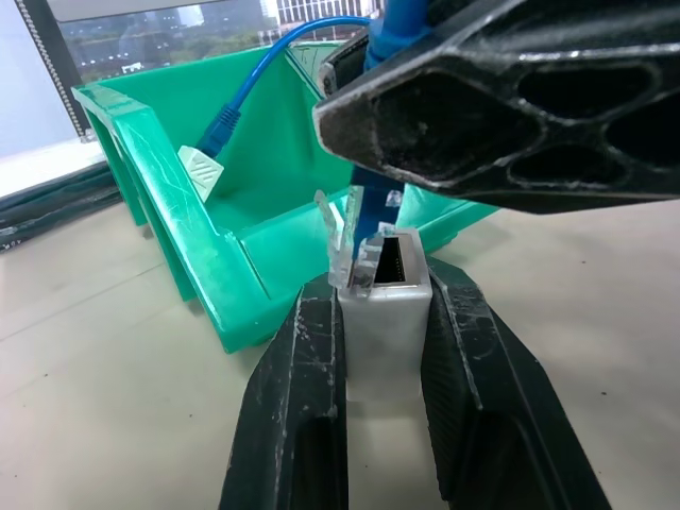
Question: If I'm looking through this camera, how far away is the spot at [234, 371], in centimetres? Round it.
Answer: 12 cm.

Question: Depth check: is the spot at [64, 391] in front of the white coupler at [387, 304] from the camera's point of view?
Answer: No.

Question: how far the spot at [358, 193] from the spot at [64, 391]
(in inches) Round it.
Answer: 5 in.

